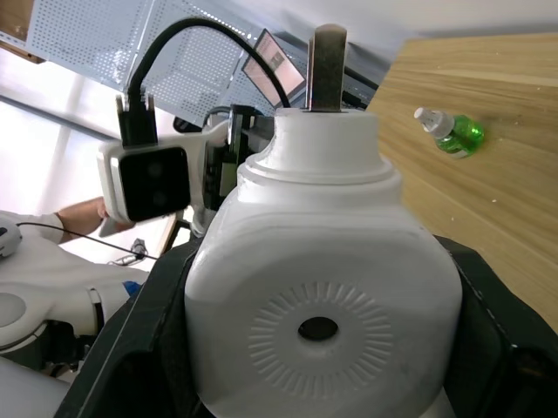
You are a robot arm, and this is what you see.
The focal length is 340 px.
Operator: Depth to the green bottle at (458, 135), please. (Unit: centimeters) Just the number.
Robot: 40.4
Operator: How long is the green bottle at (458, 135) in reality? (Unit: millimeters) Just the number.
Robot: 86
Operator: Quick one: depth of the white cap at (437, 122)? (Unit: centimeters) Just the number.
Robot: 39.7
